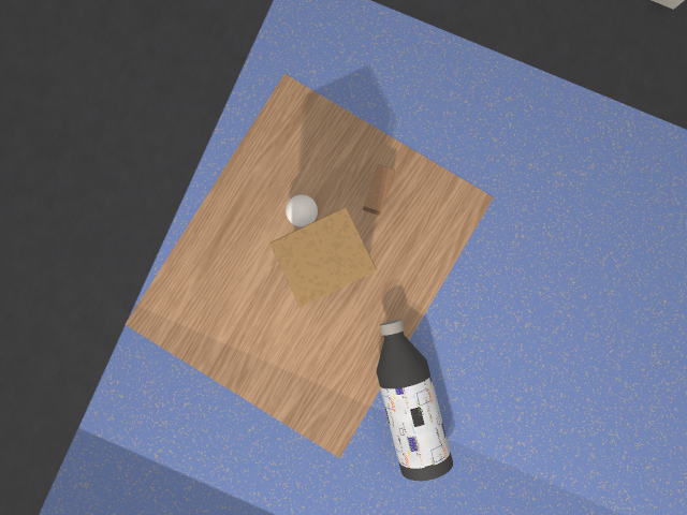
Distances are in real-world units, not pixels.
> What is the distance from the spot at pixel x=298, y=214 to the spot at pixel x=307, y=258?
0.15 metres
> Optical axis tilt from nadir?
4 degrees
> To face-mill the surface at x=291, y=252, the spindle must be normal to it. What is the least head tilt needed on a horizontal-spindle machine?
90 degrees
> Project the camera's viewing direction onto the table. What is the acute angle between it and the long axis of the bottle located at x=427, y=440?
17 degrees
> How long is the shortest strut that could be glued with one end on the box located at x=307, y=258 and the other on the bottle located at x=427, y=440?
0.07 metres
